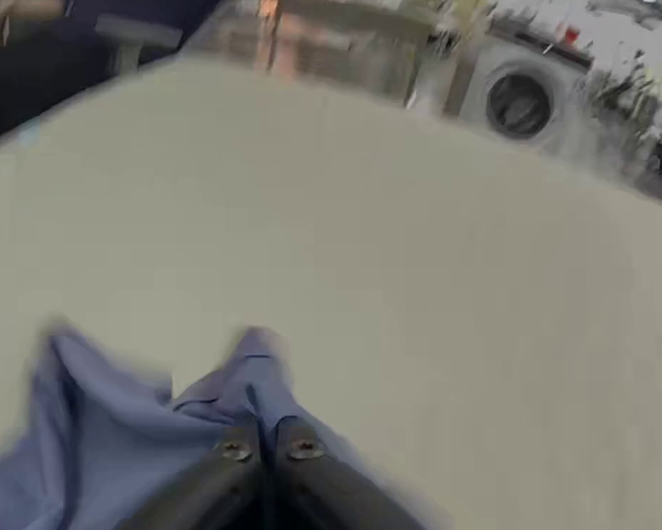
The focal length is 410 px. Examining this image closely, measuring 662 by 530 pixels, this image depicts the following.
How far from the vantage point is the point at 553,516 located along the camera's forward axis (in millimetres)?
247

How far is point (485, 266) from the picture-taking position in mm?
470

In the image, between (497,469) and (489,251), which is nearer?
(497,469)

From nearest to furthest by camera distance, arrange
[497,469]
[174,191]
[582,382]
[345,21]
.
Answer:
[497,469] → [582,382] → [174,191] → [345,21]

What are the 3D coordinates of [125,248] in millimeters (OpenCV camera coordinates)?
(-195, -14, 351)

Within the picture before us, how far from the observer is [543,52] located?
1.610 metres

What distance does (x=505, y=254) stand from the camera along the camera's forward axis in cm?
50.0

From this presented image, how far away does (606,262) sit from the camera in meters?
0.563

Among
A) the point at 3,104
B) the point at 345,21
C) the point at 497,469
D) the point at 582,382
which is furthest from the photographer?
the point at 345,21

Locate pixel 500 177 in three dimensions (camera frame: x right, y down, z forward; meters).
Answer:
(0.317, -0.156, 0.702)

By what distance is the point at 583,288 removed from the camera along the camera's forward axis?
0.487 meters

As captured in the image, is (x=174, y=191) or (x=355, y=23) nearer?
(x=174, y=191)

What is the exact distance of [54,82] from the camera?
69.0 cm

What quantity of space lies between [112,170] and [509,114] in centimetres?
196.8

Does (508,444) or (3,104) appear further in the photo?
(3,104)

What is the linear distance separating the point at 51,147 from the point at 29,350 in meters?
0.351

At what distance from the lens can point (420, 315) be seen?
38.2 cm

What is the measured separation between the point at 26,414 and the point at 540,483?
384 mm

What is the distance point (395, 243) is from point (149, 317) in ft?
0.912

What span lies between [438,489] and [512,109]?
2042 millimetres

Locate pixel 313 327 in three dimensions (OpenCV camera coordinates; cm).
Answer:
(-1.4, 5.3, 34.1)

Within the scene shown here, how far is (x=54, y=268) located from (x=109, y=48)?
0.759m

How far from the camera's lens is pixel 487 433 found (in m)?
0.297
